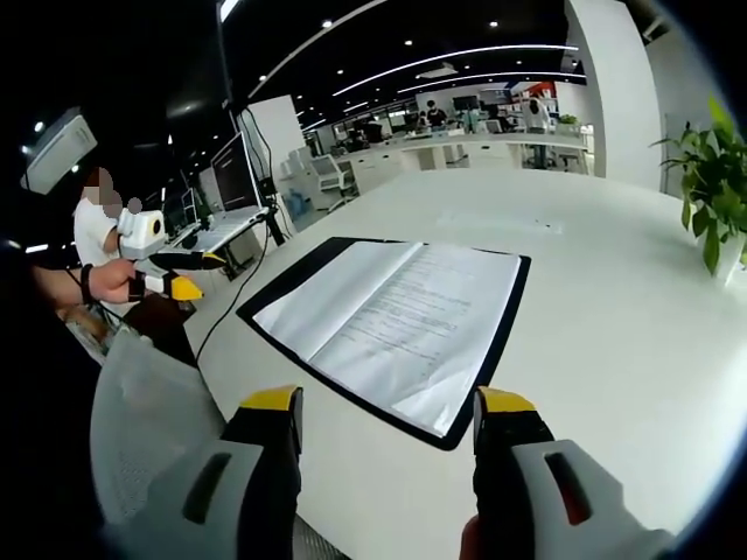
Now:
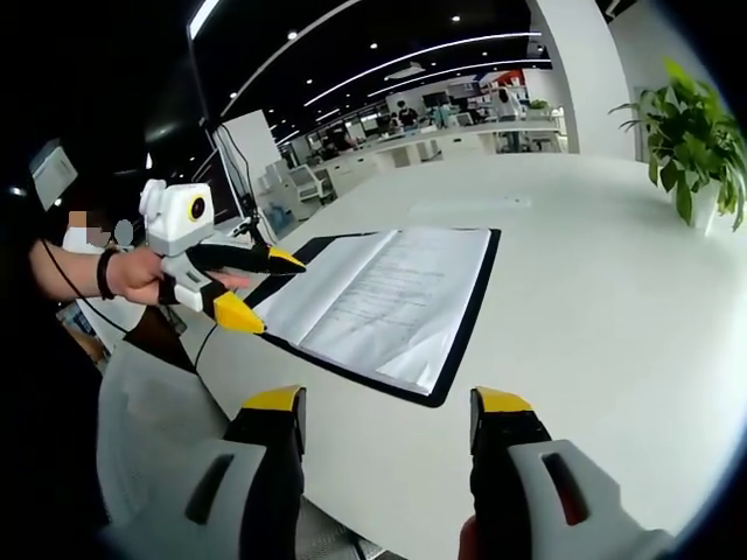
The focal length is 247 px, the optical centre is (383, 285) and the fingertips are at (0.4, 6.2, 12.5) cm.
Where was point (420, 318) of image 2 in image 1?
[442, 351]
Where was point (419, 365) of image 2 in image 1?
[437, 407]
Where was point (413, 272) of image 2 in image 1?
[438, 296]
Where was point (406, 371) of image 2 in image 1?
[423, 412]
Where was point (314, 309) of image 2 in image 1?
[328, 323]
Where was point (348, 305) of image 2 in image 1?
[365, 324]
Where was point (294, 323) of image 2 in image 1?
[305, 336]
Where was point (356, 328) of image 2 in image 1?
[373, 353]
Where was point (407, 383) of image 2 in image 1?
[424, 425]
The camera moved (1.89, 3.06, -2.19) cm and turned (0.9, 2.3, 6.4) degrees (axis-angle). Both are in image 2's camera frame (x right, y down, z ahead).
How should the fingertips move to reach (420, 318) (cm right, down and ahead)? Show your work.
Same point in image 1: (442, 351)
Lens distortion: too large to triangulate
Depth ≈ 27.1 cm
Right of the camera = (x - centre x) × depth / focal length = (420 - 383) × 27.1 / 247 = 4.1 cm
Down from the camera = (y - centre y) × depth / focal length = (318 - 285) × 27.1 / 247 = 3.6 cm
From the fingertips = (right, down, depth) - fingertips = (4.1, 3.6, 27.1) - (0.4, 6.2, 12.5) = (3.7, -2.6, 14.6) cm
Would the fingertips close on that exact spot? no
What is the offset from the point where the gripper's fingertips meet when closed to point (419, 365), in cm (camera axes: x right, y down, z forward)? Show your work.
Same point in image 1: (437, 407)
Lens distortion: too large to triangulate
Depth ≈ 21.7 cm
Right of the camera ≈ 3.4 cm
Down from the camera ≈ 7.4 cm
From the fingertips = (right, down, depth) - fingertips = (3.4, 7.4, 21.7) - (0.4, 6.2, 12.5) = (3.0, 1.2, 9.2) cm
Would the fingertips close on that exact spot? no
